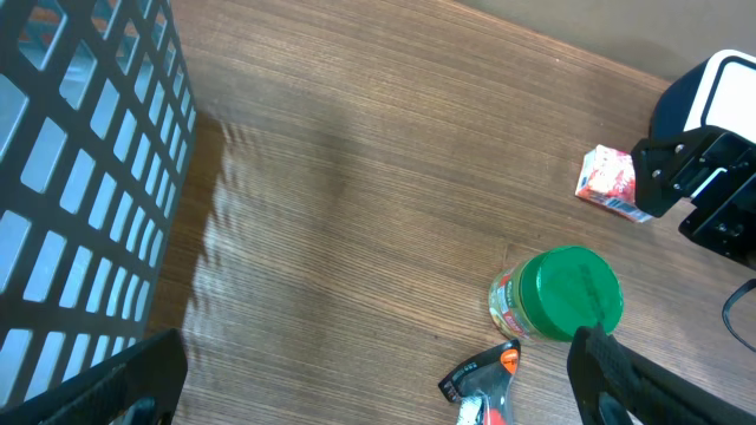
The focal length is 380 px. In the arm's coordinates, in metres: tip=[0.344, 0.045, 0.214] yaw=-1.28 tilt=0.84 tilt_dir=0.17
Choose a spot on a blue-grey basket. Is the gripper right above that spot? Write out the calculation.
Blue-grey basket: pixel (98, 112)
Spot straight below the gripper: (336, 359)
Gap right in the image ≈ -0.119 m
Gap up in the image ≈ 0.099 m
Image right, in the arm's axes = (cos(yaw), sin(yaw)) = (cos(-1.28), sin(-1.28)) = (0.287, -0.958)
Image up, in the arm's axes = (-sin(yaw), cos(yaw)) = (0.958, 0.287)
Move = gap right × image right + gap up × image up = -0.119 × (0.287, -0.958) + 0.099 × (0.958, 0.287) = (0.061, 0.142) m
Goal = tip + move = (0.344, 0.045) + (0.061, 0.142) = (0.405, 0.187) m
Distance to move = √(0.061² + 0.142²) = 0.155 m
Lined up (within 0.02 m)? 0.155 ≥ 0.02, so no
